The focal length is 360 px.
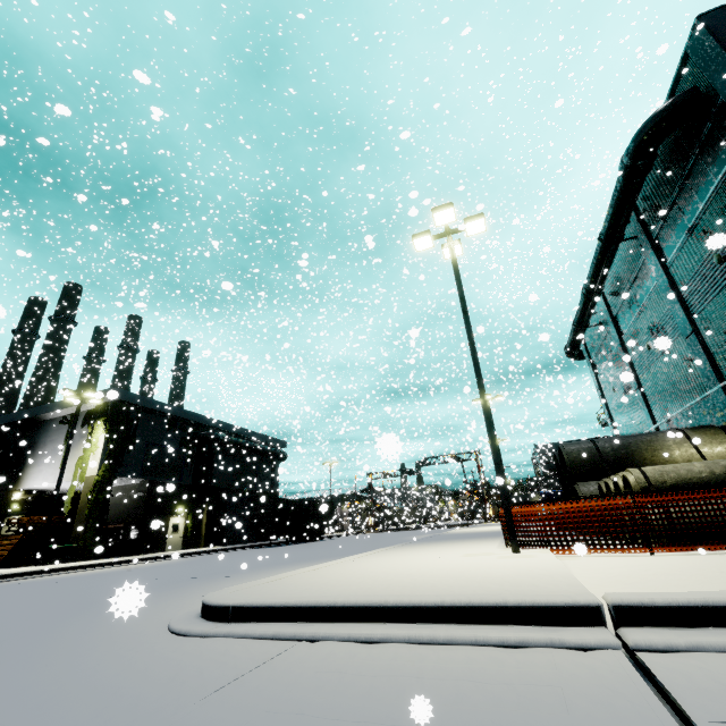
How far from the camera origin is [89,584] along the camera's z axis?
443 inches

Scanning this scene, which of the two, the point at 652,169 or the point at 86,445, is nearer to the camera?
the point at 86,445

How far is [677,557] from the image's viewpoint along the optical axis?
7.04 metres

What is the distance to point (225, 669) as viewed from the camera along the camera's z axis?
3227 millimetres

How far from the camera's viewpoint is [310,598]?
4512 mm

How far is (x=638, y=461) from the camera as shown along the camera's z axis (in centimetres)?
1426

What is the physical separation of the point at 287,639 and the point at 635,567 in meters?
6.27

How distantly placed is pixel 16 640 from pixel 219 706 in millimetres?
4558

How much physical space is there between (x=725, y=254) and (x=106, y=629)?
64.6 feet

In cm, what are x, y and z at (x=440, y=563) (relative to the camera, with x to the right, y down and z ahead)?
(162, 418, 759)

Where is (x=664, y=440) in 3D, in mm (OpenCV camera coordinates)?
(11862, 3060, 14297)

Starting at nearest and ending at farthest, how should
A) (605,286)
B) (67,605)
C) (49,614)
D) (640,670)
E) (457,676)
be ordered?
(457,676), (640,670), (49,614), (67,605), (605,286)

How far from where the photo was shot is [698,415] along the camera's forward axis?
16938 mm

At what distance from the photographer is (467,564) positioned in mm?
7027

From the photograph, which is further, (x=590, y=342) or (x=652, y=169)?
(x=590, y=342)

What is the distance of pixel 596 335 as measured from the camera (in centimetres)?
2878

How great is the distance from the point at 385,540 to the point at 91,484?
19678 millimetres

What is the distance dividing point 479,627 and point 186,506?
3180 cm

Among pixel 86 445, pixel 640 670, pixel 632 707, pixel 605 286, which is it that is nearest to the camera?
pixel 632 707

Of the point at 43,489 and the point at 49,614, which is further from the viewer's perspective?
the point at 43,489

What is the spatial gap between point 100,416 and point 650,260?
112 ft

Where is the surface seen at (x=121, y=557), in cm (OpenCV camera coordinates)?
(-1543, 1245, 2323)

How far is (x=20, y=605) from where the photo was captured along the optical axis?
808 centimetres
